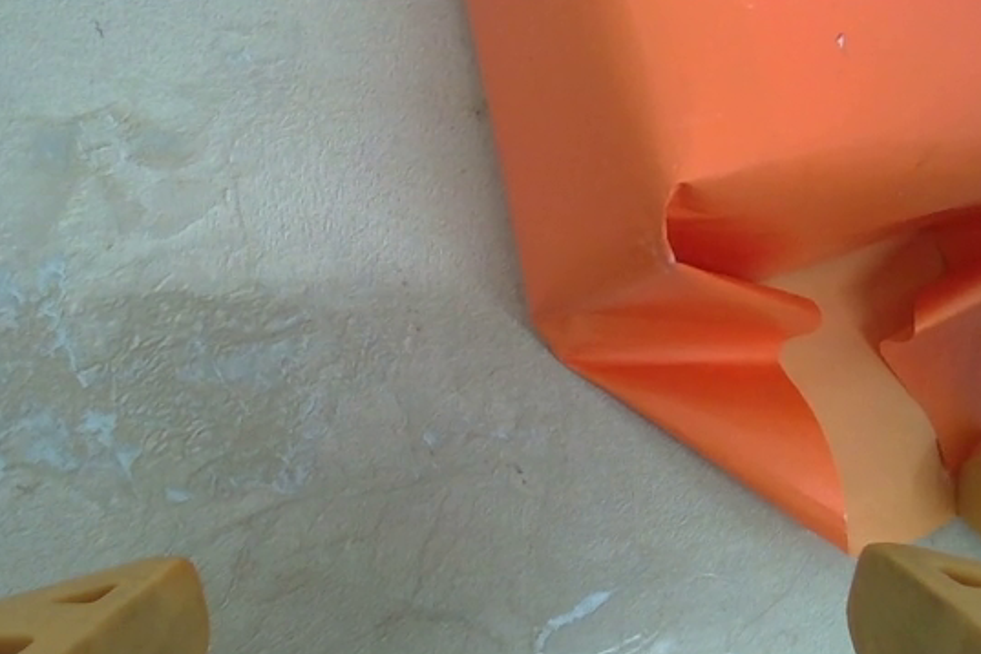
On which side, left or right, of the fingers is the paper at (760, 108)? right
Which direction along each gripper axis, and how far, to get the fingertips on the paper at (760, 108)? 1.4 inches right, 2.1 inches up and 1.7 inches forward
